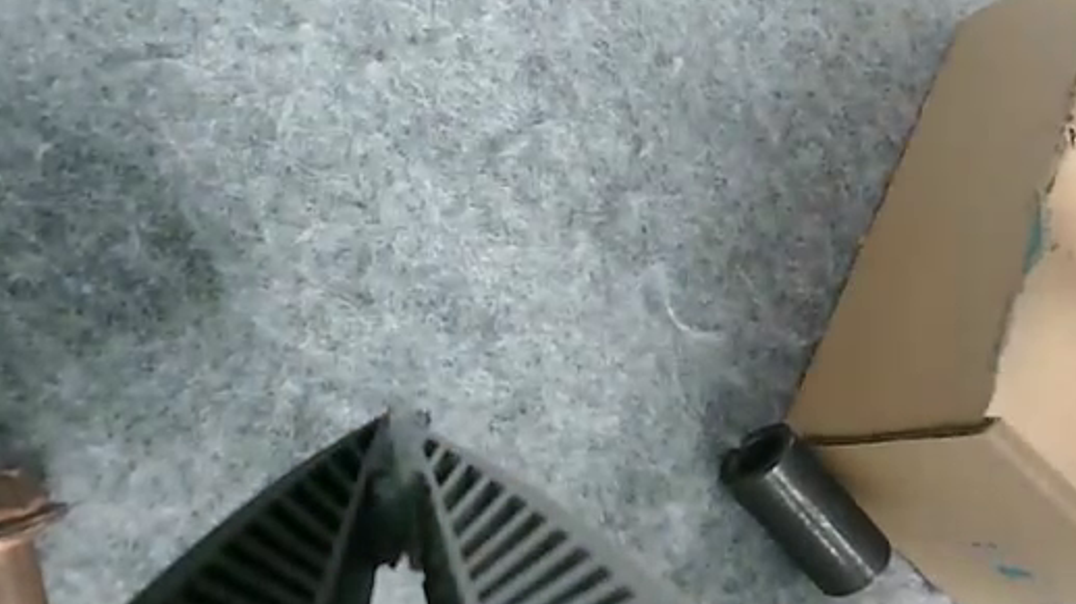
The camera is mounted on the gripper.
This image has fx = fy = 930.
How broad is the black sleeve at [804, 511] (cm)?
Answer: ~2 centimetres
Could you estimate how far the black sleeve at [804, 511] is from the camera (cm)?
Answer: ~19 centimetres
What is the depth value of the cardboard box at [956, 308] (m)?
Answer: ~0.19 metres
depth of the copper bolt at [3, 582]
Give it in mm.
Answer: ~128 millimetres
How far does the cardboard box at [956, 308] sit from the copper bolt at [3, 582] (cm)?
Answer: ~17 centimetres
